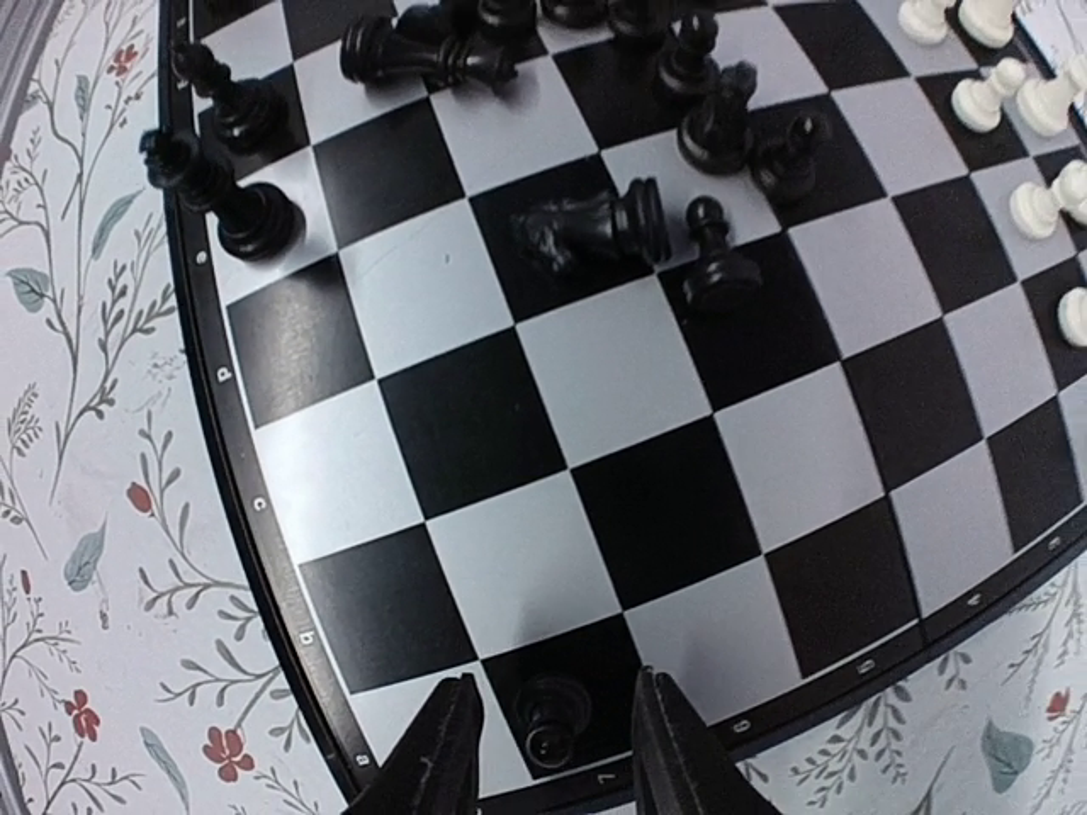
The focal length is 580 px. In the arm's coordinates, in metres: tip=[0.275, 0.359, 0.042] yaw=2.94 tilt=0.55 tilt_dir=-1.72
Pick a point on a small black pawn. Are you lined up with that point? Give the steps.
Small black pawn: at (552, 719)
Where the gripper would land: (556, 669)
Gap right in the picture ≈ -0.001 m
Gap up in the picture ≈ -0.009 m
Picture right, in the arm's axes = (cos(yaw), sin(yaw)) = (cos(2.94), sin(2.94)) = (-0.980, 0.200)
Picture up, in the arm's axes = (-sin(yaw), cos(yaw)) = (-0.200, -0.980)
Move = gap right × picture right + gap up × picture up = -0.001 × (-0.980, 0.200) + (-0.009) × (-0.200, -0.980) = (0.003, 0.009) m
New position = tip + move = (0.275, 0.359) + (0.003, 0.009) = (0.278, 0.368) m
Distance to move = √(0.003² + 0.009²) = 0.009 m
Lined up (within 0.02 m)? 0.009 < 0.02, so yes
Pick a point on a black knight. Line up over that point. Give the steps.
Black knight: at (588, 224)
Where the gripper would land: (556, 669)
Gap right in the picture ≈ 0.009 m
Gap up in the picture ≈ 0.089 m
Picture right, in the arm's axes = (cos(yaw), sin(yaw)) = (cos(2.94), sin(2.94)) = (-0.980, 0.200)
Picture up, in the arm's axes = (-sin(yaw), cos(yaw)) = (-0.200, -0.980)
Move = gap right × picture right + gap up × picture up = 0.009 × (-0.980, 0.200) + 0.089 × (-0.200, -0.980) = (-0.027, -0.085) m
New position = tip + move = (0.275, 0.359) + (-0.027, -0.085) = (0.248, 0.274) m
Distance to move = √((-0.027)² + (-0.085)²) = 0.089 m
Lined up already (within 0.02 m)? 0.089 ≥ 0.02, so no
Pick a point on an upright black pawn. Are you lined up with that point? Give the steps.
Upright black pawn: at (720, 270)
Where the gripper would land: (556, 669)
Gap right in the picture ≈ 0.033 m
Gap up in the picture ≈ 0.077 m
Picture right, in the arm's axes = (cos(yaw), sin(yaw)) = (cos(2.94), sin(2.94)) = (-0.980, 0.200)
Picture up, in the arm's axes = (-sin(yaw), cos(yaw)) = (-0.200, -0.980)
Move = gap right × picture right + gap up × picture up = 0.033 × (-0.980, 0.200) + 0.077 × (-0.200, -0.980) = (-0.048, -0.069) m
New position = tip + move = (0.275, 0.359) + (-0.048, -0.069) = (0.227, 0.290) m
Distance to move = √((-0.048)² + (-0.069)²) = 0.084 m
Lined up (within 0.02 m)? 0.084 ≥ 0.02, so no
